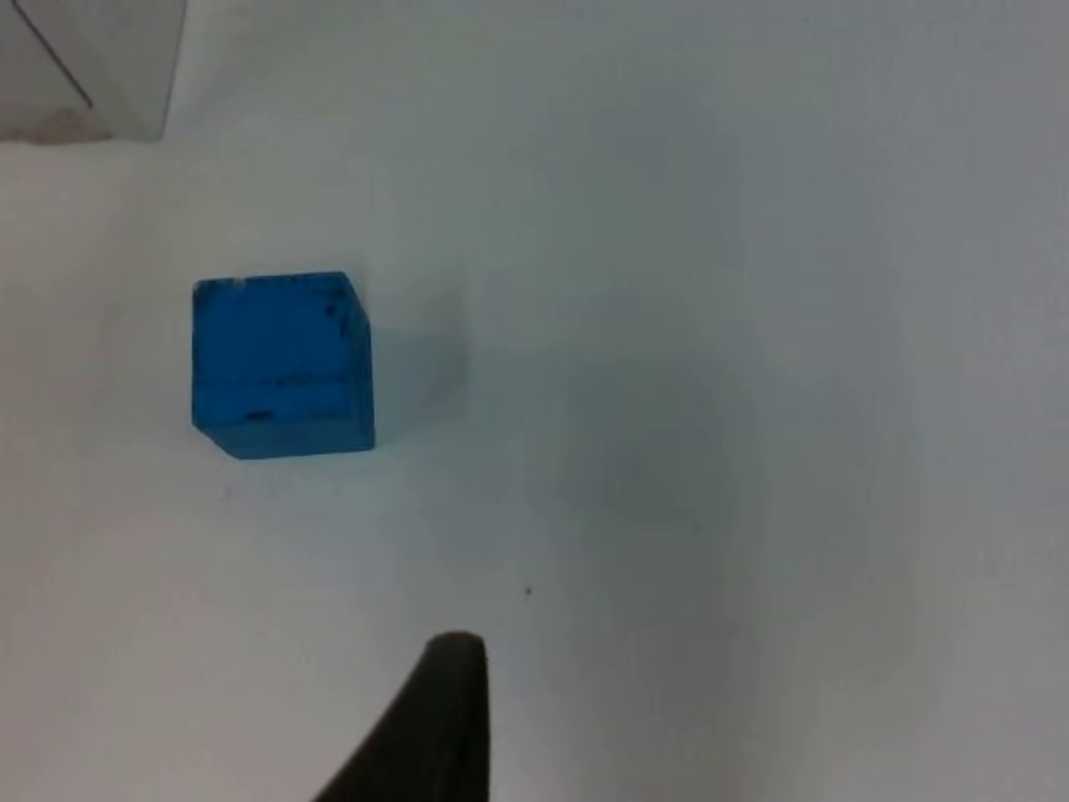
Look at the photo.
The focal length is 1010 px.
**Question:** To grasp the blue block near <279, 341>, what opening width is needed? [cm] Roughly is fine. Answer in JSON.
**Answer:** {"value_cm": 6}

